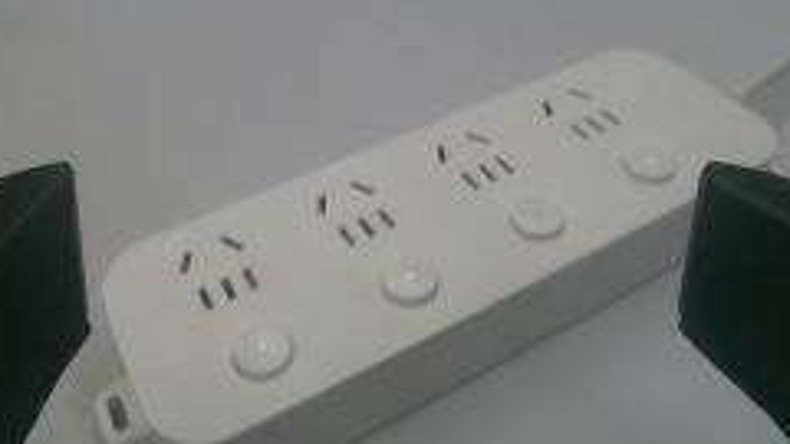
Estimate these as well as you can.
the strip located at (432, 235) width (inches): 3
